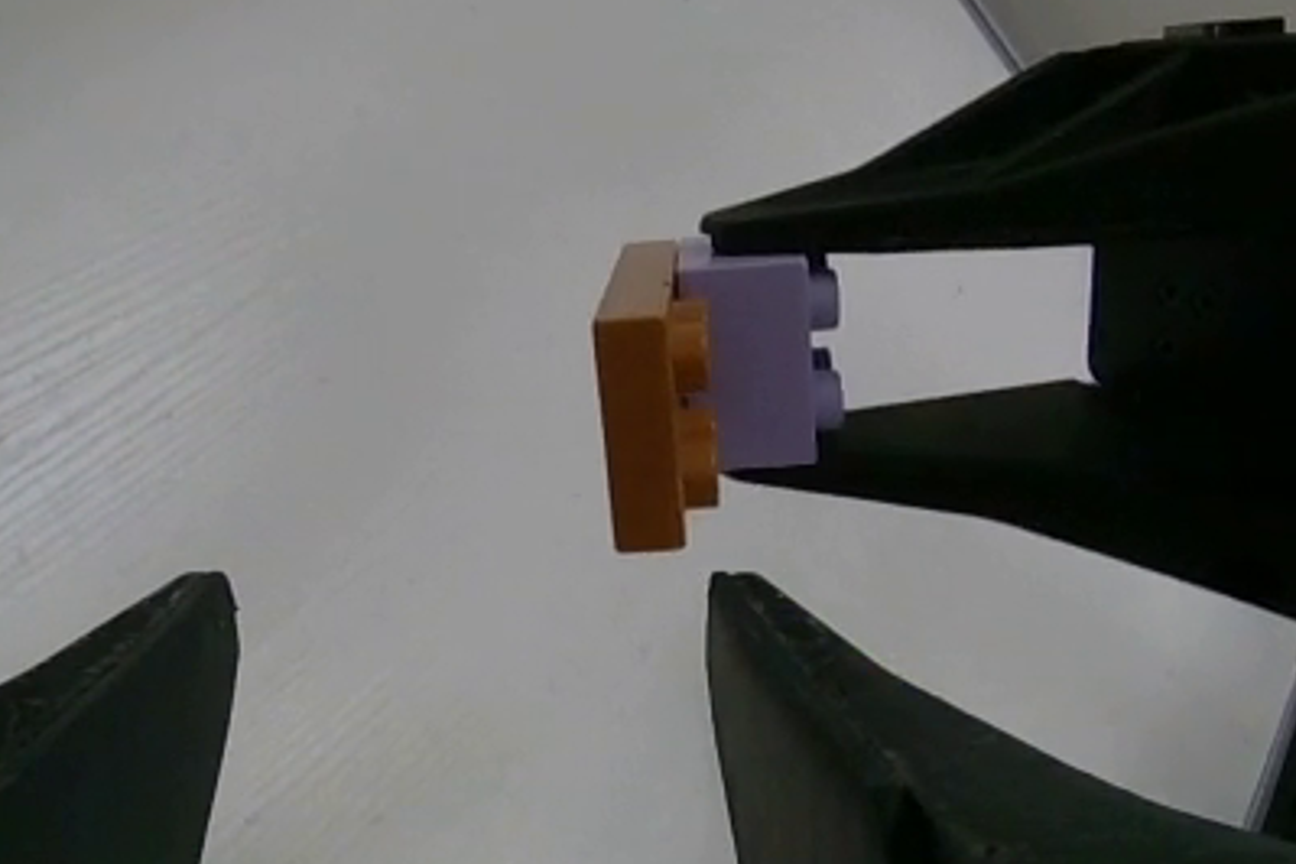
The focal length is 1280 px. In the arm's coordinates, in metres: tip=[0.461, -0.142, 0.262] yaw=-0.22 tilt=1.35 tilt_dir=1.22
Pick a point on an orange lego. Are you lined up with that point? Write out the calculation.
Orange lego: pixel (651, 342)
Spot straight below the gripper: (17, 839)
Gap right in the image ≈ 0.021 m
Gap up in the image ≈ 0.034 m
Image right, in the arm's axes = (cos(yaw), sin(yaw)) = (cos(-0.22), sin(-0.22)) = (0.976, -0.218)
Image up, in the arm's axes = (-sin(yaw), cos(yaw)) = (0.218, 0.976)
Move = gap right × image right + gap up × image up = 0.021 × (0.976, -0.218) + 0.034 × (0.218, 0.976) = (0.028, 0.029) m
Goal = tip + move = (0.461, -0.142) + (0.028, 0.029) = (0.489, -0.113) m
Distance to move = √(0.028² + 0.029²) = 0.040 m
Lined up (within 0.02 m)? 0.040 ≥ 0.02, so no
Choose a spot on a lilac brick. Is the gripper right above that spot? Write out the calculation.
Lilac brick: pixel (774, 391)
Spot straight below the gripper: (17, 839)
Gap right in the image ≈ 0.052 m
Gap up in the image ≈ 0.040 m
Image right, in the arm's axes = (cos(yaw), sin(yaw)) = (cos(-0.22), sin(-0.22)) = (0.976, -0.218)
Image up, in the arm's axes = (-sin(yaw), cos(yaw)) = (0.218, 0.976)
Move = gap right × image right + gap up × image up = 0.052 × (0.976, -0.218) + 0.040 × (0.218, 0.976) = (0.059, 0.028) m
Goal = tip + move = (0.461, -0.142) + (0.059, 0.028) = (0.520, -0.114) m
Distance to move = √(0.059² + 0.028²) = 0.065 m
Lined up (within 0.02 m)? 0.065 ≥ 0.02, so no
